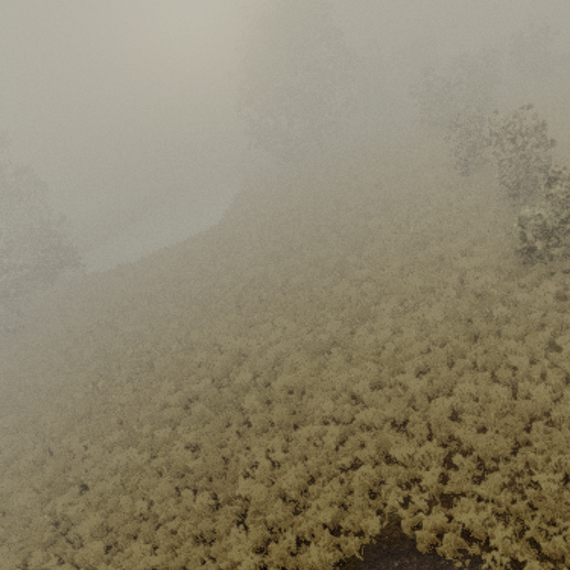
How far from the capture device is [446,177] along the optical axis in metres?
27.2

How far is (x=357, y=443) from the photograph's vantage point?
1202 cm

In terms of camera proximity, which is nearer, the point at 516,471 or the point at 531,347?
the point at 516,471

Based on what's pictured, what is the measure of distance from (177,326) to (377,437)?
593 inches

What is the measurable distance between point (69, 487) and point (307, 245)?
16697 millimetres

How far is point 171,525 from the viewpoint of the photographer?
12.0m

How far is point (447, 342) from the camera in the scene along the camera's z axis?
1379 centimetres

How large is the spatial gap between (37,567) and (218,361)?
28.2ft

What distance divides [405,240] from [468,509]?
14564mm

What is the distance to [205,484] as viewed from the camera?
13.1 metres

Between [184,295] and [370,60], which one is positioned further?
[370,60]

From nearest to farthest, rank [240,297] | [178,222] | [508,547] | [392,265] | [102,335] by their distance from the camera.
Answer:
[508,547] → [392,265] → [240,297] → [102,335] → [178,222]

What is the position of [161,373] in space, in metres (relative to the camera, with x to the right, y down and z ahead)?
(-5.25, 3.85, 20.81)

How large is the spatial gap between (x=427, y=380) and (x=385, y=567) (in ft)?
17.5

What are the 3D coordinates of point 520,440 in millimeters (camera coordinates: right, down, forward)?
(5100, 3368, 10021)

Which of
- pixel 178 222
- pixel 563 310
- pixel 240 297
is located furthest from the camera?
pixel 178 222
